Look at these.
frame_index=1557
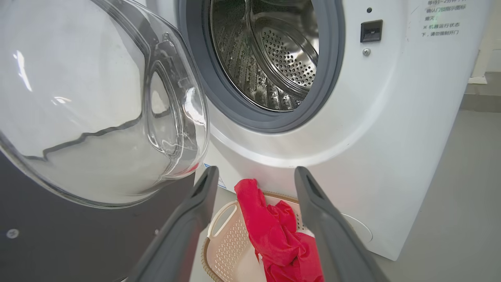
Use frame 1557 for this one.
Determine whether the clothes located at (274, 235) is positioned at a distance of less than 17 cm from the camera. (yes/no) No.
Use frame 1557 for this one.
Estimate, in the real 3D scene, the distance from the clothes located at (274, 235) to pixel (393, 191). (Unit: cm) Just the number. 22.3
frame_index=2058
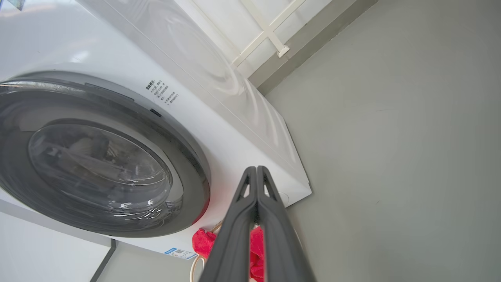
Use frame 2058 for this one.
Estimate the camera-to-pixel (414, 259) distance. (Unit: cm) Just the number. 33.5
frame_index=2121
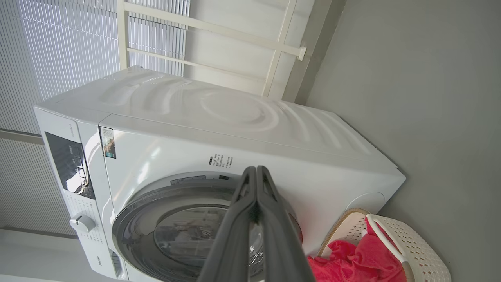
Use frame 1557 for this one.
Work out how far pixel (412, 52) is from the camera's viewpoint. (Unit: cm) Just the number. 19.2
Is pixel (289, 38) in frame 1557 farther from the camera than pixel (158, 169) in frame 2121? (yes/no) Yes.
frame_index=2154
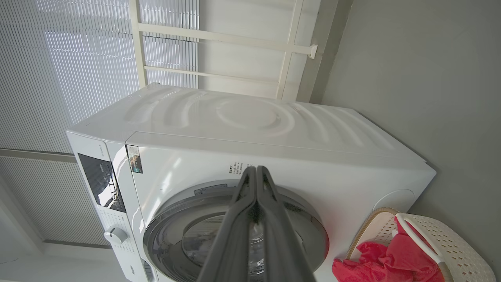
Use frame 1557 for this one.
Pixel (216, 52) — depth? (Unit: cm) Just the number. 47.6
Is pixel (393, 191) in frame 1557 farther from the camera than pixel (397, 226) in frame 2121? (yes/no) No.
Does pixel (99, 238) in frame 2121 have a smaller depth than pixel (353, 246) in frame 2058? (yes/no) No.
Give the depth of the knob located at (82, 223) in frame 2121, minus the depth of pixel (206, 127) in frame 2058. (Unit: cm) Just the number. 7.3
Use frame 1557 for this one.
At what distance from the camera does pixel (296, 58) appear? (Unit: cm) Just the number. 62.5
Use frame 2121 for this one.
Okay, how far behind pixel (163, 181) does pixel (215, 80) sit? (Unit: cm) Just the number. 80.1
